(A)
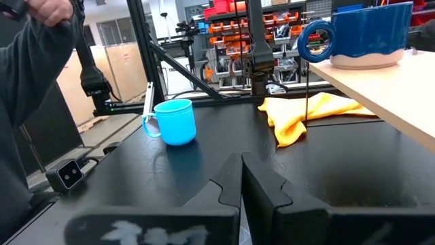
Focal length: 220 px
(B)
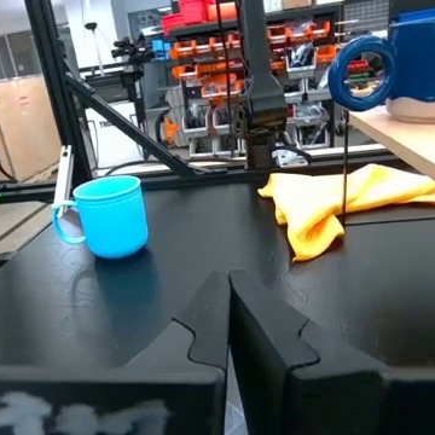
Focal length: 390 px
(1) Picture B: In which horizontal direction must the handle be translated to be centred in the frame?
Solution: Left
